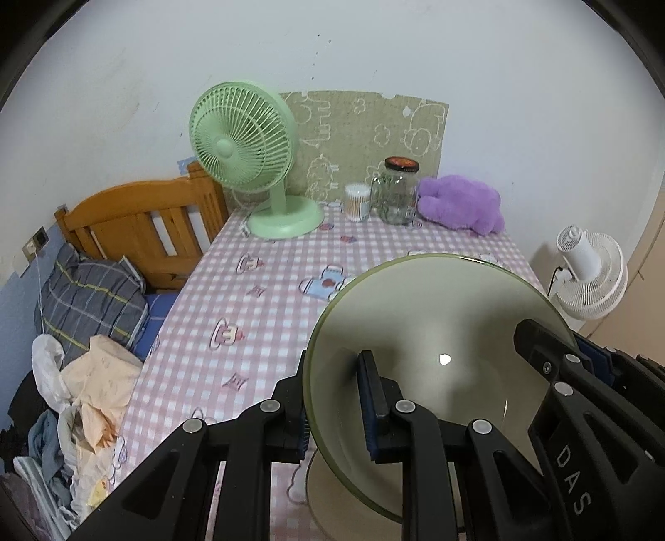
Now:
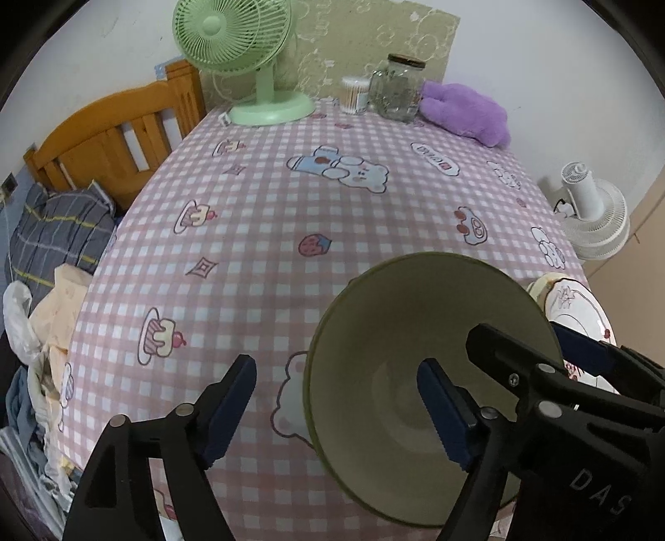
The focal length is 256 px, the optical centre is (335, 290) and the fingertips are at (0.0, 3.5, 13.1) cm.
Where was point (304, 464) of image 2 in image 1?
[308, 522]
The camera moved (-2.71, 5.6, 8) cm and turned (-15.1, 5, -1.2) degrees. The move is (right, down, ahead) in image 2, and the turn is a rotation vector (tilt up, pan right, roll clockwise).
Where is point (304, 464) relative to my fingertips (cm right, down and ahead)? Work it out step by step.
In image 1: (308, 522)
Lens distortion: too large to triangulate
Depth by eye ≈ 15.0 cm
Right of the camera ≈ -2.1 cm
Down from the camera ≈ 12.3 cm
From the fingertips = (right, down, depth) - fingertips = (-2.1, 12.3, 15.0) - (0.0, 3.5, 13.1) = (-2.1, 8.8, 1.9) cm
Is that point where the fingertips would close? no
